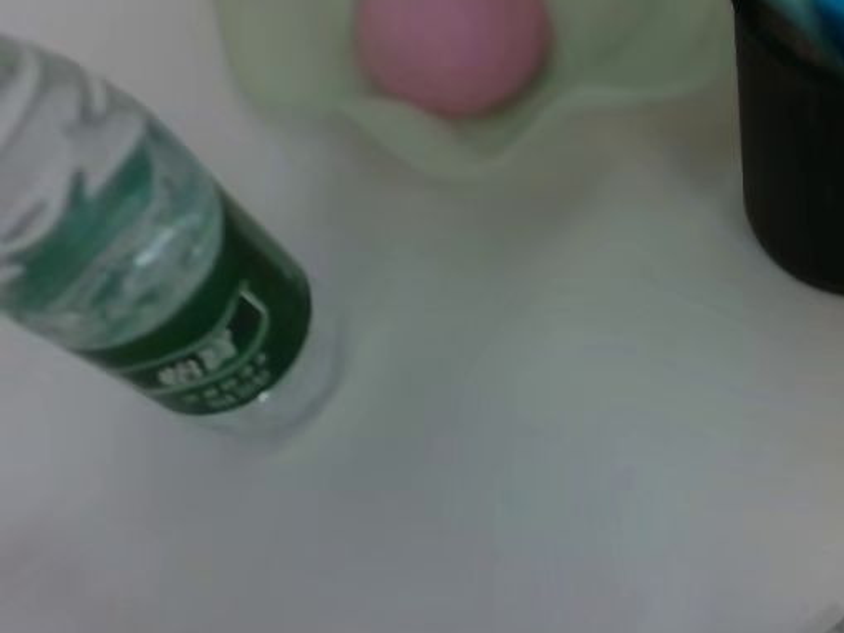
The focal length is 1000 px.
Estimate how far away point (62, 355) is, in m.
0.353
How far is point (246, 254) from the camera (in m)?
0.264
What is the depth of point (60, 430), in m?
0.340
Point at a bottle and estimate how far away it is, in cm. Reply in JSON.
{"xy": [135, 265], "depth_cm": 23.5}
